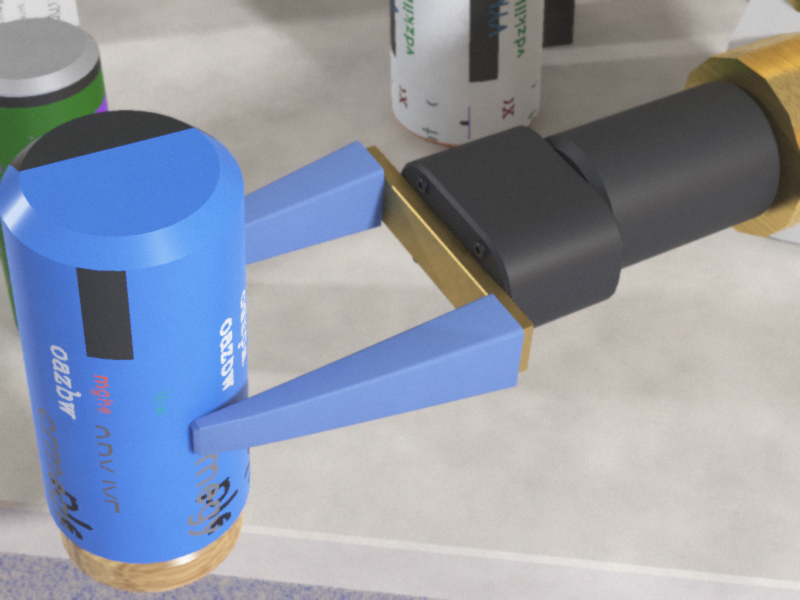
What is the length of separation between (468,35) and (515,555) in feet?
0.870

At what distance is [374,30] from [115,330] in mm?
491

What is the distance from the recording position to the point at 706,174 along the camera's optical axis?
52.3 centimetres

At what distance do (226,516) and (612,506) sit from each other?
0.178 m

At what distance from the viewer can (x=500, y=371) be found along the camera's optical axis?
1.571 ft

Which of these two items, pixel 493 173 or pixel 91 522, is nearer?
pixel 91 522

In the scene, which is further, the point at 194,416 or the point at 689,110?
the point at 689,110

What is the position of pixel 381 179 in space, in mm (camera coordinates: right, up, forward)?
(-6, 39, 522)

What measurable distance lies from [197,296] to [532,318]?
0.124 metres

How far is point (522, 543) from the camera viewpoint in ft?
1.950

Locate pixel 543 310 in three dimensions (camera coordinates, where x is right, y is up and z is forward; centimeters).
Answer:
(4.4, -0.3, 49.9)

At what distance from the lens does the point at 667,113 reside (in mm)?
529

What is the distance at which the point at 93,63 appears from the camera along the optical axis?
24.00 inches

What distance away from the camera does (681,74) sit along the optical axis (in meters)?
0.839

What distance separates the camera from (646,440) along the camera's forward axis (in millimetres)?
634

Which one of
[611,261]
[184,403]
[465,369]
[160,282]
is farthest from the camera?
[611,261]

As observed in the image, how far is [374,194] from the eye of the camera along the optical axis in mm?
525

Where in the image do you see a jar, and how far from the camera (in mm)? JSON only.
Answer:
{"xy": [132, 338], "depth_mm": 418}
